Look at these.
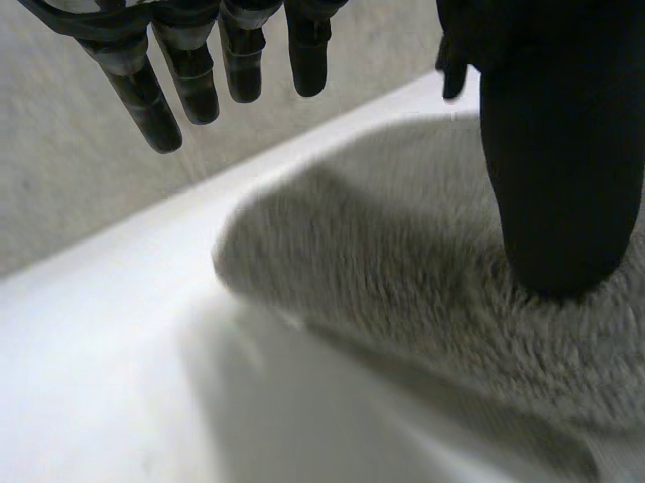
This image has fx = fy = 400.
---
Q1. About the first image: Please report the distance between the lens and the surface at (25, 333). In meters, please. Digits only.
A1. 0.422

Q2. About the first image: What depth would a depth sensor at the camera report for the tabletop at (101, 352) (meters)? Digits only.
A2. 0.380

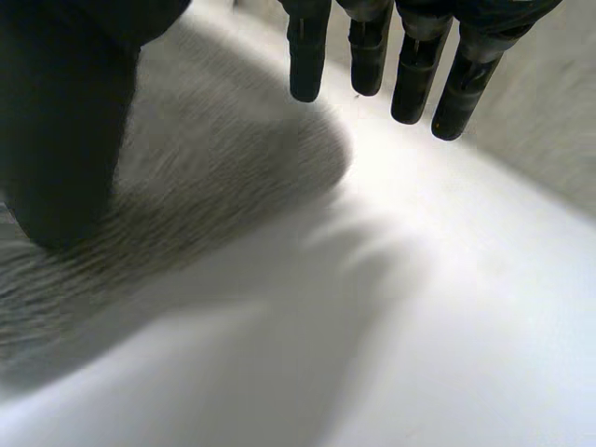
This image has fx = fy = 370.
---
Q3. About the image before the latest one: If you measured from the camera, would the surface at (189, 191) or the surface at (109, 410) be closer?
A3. surface at (109, 410)

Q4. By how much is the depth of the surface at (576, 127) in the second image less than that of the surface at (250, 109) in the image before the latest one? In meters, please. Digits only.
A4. 0.173

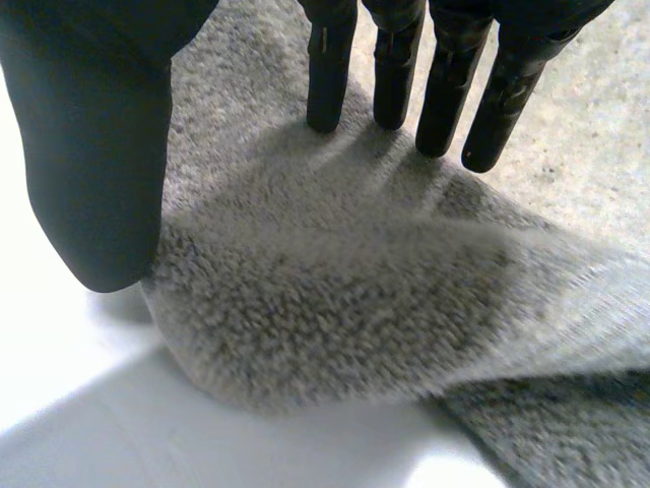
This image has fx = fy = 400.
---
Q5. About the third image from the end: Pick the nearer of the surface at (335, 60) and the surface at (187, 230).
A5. surface at (187, 230)

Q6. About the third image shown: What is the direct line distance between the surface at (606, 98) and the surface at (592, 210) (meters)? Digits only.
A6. 0.150

